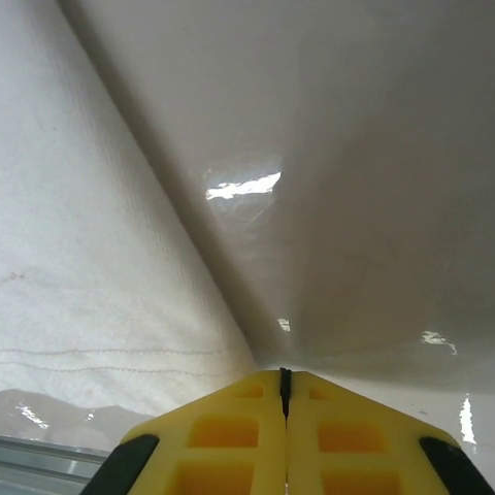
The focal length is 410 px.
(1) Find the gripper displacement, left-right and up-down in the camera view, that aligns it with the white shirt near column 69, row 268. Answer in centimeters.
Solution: 5.5 centimeters left / 2.2 centimeters up.
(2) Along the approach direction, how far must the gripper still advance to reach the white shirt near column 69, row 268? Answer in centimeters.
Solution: 1.8 centimeters.
